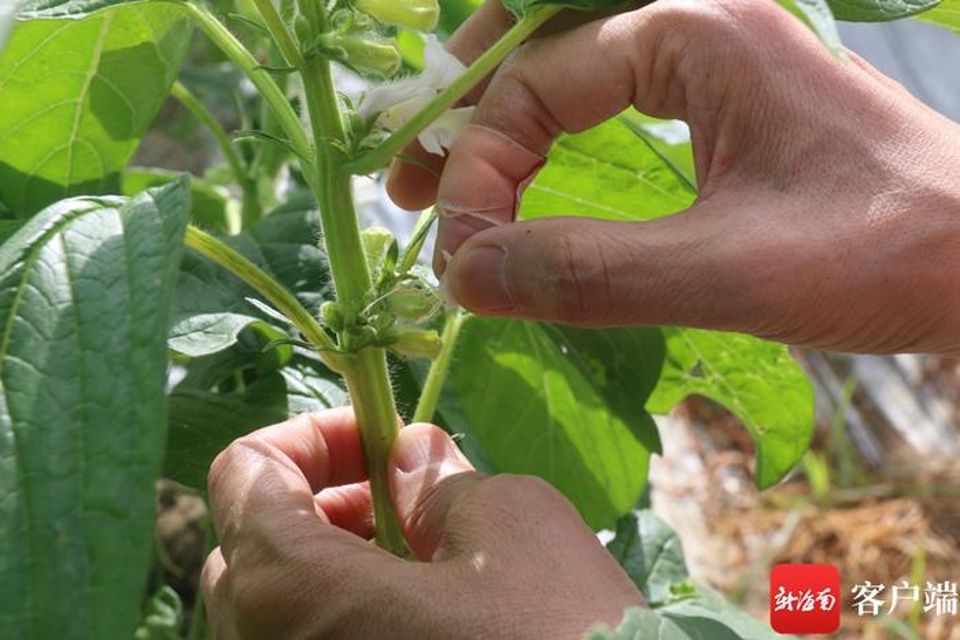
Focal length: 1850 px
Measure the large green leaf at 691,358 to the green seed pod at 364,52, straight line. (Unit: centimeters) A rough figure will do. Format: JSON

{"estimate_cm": 18}

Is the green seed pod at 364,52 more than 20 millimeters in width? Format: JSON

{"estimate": false}

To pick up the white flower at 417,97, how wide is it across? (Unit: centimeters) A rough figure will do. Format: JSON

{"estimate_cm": 2}

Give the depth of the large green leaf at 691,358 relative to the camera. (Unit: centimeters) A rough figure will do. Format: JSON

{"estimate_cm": 54}

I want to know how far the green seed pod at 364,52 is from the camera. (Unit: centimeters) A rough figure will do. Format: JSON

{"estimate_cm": 39}

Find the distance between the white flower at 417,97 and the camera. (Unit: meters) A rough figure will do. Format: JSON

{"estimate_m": 0.41}

